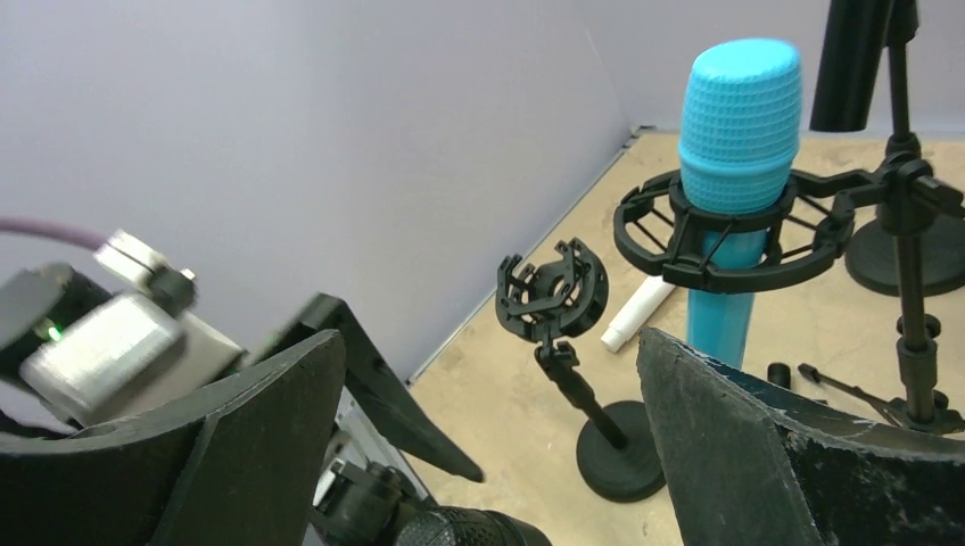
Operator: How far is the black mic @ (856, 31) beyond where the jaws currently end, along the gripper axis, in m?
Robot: 0.263 m along the approach axis.
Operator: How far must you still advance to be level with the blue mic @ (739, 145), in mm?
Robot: About 82 mm, forward only.
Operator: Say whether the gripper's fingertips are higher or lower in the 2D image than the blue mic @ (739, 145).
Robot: In the 2D image, the gripper's fingertips appear lower than the blue mic @ (739, 145).
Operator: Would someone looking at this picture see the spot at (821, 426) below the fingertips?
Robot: Yes.
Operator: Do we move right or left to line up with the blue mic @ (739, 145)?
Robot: Right for the blue mic @ (739, 145).
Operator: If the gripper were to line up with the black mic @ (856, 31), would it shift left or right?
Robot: Hmm, right.
